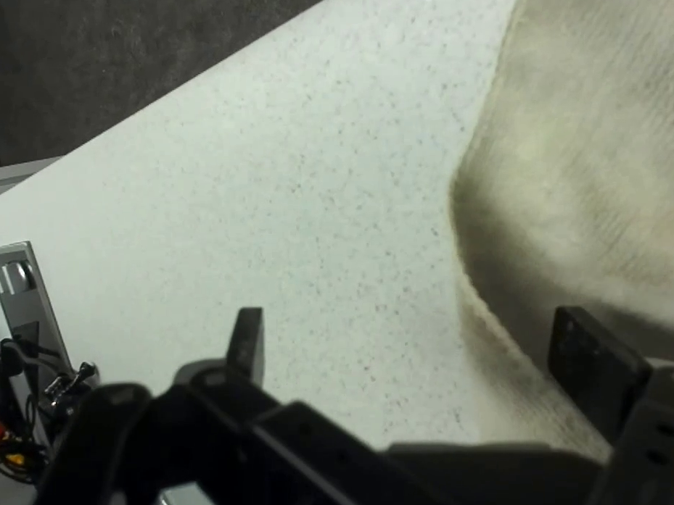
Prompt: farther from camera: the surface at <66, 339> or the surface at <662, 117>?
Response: The surface at <66, 339>.

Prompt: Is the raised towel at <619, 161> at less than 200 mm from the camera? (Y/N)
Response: Y.

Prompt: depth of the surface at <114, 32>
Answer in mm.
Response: 2281 mm.

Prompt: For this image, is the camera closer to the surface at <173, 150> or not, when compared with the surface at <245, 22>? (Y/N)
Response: Y.

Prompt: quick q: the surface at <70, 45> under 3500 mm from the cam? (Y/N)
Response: Y.

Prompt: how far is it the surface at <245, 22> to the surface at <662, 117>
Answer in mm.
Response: 1694 mm.

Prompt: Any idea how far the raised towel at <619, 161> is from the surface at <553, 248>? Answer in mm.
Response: 34 mm.

